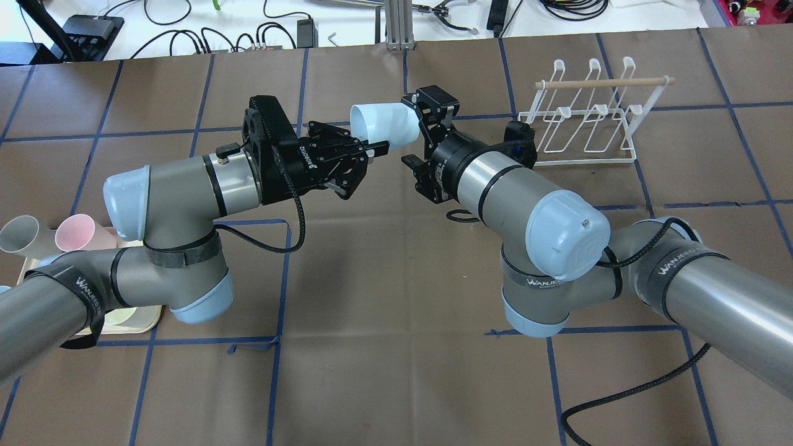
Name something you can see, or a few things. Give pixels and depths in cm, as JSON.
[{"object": "aluminium frame post", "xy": [399, 37], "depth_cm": 103.7}, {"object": "black power adapter", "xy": [307, 38], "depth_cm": 118.9}]
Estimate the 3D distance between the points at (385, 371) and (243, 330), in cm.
27.5
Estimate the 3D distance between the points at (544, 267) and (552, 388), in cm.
43.1
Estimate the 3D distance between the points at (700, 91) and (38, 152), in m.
1.52
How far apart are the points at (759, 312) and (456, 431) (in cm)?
50.5
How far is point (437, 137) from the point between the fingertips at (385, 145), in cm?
9.0
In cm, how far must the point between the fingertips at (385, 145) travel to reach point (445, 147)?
12.2
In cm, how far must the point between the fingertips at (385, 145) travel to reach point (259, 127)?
19.1
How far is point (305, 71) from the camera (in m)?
1.06
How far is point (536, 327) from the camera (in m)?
0.49
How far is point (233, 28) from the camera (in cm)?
124.4
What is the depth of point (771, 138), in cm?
90.9
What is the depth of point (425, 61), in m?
1.05
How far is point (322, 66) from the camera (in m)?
1.07
